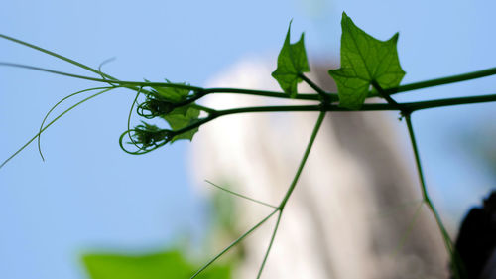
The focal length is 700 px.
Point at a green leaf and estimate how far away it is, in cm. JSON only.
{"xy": [364, 65], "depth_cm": 31.3}
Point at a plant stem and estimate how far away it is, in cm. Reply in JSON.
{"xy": [426, 191], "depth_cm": 35.7}
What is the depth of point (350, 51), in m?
0.310
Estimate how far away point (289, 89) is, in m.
0.328
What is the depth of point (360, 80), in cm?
31.4
